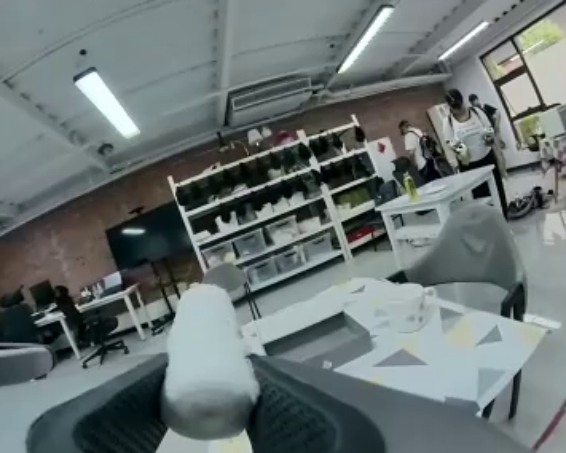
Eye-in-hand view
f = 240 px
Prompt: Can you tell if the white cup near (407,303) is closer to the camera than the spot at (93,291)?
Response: Yes.

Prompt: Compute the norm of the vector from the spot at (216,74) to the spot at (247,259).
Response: 249.0 centimeters.

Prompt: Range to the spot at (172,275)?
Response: 338.5 centimeters.

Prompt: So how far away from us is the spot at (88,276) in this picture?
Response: 308.7 centimeters.

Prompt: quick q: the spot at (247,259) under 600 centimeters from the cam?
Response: Yes.

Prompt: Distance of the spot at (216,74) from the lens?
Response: 273.3 centimeters.

